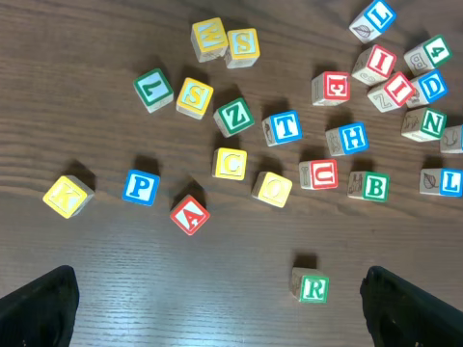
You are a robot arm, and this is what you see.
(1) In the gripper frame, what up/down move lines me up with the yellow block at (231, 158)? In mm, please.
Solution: 54 down
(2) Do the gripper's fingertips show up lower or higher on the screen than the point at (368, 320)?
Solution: higher
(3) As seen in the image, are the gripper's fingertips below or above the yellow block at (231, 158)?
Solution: below
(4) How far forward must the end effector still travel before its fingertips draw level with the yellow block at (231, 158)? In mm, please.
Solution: 223
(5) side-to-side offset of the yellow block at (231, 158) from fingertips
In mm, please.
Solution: 14 right
